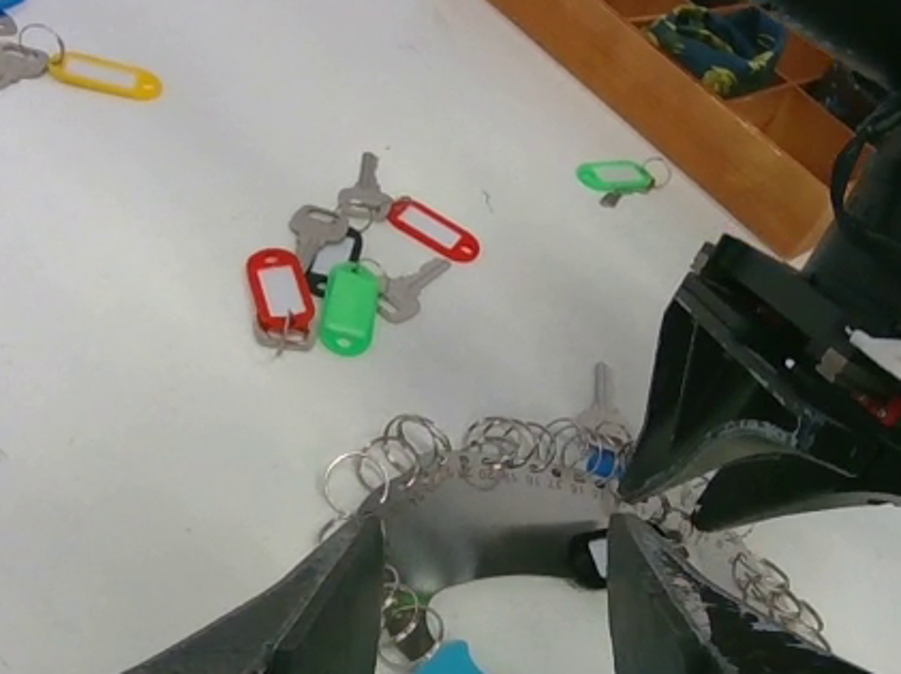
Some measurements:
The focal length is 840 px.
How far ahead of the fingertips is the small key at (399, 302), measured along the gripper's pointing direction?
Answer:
19.2 centimetres
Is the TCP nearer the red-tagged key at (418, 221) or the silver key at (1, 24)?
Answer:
the red-tagged key
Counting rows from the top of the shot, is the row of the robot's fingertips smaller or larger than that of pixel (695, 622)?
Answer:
smaller
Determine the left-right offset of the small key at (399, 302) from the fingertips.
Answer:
4.2 centimetres to the left
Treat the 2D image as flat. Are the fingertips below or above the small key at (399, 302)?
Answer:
below
